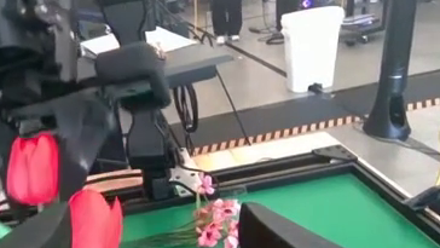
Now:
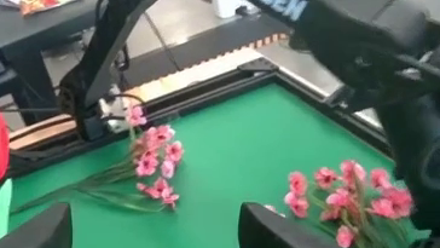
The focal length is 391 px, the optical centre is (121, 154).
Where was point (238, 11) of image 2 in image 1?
[311, 88]
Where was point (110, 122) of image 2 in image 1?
[177, 186]
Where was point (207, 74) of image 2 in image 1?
[279, 153]
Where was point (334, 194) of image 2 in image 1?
out of view
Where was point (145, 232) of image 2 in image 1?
out of view
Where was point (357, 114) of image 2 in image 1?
out of view
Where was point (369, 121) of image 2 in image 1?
out of view
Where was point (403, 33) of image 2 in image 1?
moved
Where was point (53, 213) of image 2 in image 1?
on the gripper
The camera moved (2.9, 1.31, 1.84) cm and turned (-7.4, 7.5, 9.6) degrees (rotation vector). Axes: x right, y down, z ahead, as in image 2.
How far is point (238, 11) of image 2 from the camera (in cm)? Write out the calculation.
Match in image 1: (311, 88)
Lens distortion: small
Corrected for the turn = (311, 88) rotated by (7.4, -7.5, -9.6) degrees = (239, 13)
Disparity in y = 13 − 11 = 2 px, too small to triangulate
Estimated depth ≈ 341.8 cm
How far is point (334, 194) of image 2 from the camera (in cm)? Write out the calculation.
Match in image 1: out of view, so can't triangulate
Estimated depth ≈ 47.7 cm
